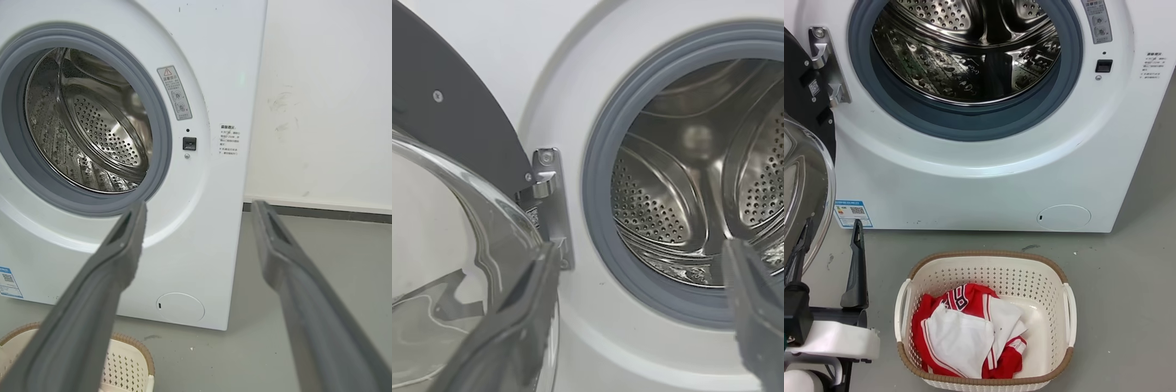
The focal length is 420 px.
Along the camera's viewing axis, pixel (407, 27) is 29.9cm out.
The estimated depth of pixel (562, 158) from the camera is 45.9cm.
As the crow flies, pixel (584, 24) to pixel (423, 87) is 17.0cm.
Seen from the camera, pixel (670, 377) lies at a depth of 50.7cm.
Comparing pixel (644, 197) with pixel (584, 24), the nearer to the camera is pixel (584, 24).
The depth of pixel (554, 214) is 47.2cm.
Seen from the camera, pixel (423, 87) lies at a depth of 30.8cm.
